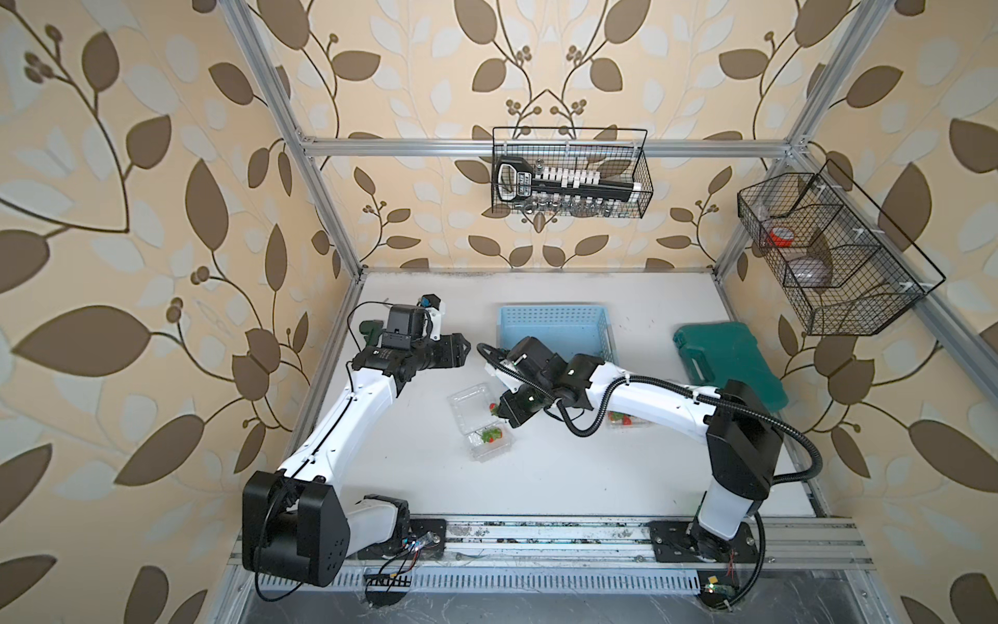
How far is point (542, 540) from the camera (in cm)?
76.7
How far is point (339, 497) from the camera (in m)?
0.42
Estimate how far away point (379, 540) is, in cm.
61.4
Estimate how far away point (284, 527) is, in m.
0.43
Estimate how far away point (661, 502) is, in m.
0.81
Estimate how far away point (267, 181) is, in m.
0.84
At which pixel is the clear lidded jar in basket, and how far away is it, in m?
(798, 270), 0.735 m
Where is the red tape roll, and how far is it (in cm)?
(779, 237), 82.9 cm
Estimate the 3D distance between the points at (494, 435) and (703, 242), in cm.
86.7
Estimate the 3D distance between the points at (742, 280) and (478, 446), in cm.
93.3
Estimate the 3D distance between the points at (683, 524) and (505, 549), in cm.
36.0
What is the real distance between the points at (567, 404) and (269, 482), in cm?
40.2
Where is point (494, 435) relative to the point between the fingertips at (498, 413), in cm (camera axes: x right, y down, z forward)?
-1.2, 6.6, 5.5
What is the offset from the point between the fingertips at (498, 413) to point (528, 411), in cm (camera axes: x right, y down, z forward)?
6.1, -2.9, -9.2
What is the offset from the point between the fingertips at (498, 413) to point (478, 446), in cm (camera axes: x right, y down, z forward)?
-4.8, 9.3, 6.1
